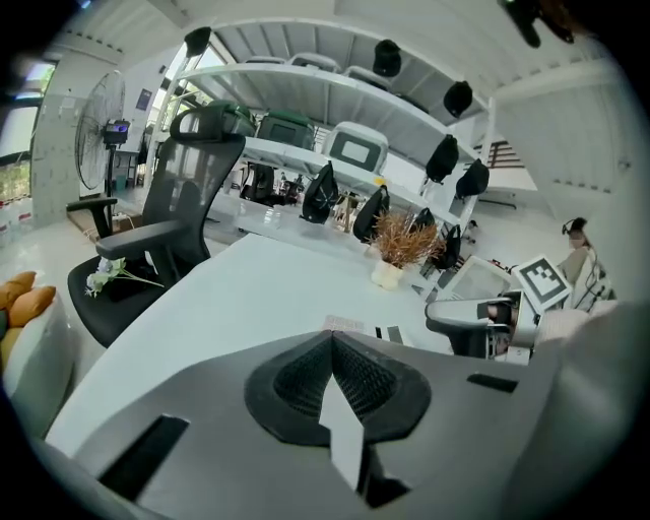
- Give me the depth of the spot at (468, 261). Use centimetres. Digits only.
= 73.8
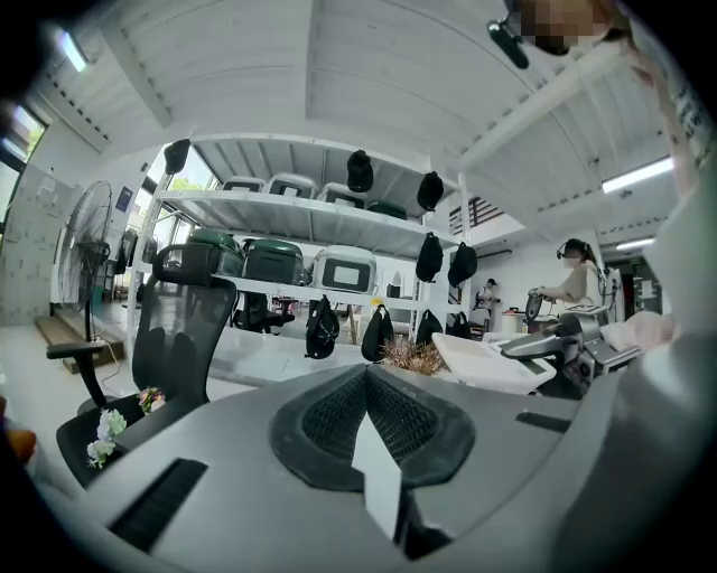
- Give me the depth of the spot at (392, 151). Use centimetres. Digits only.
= 153.9
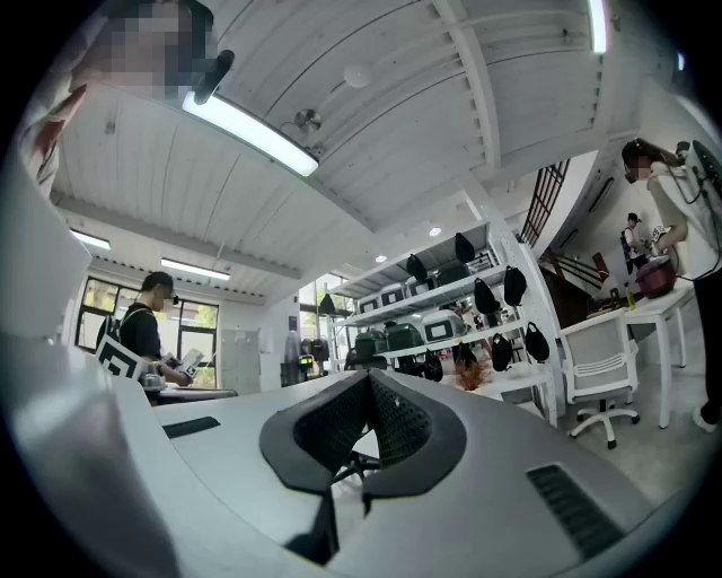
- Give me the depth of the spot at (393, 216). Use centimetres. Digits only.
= 241.6
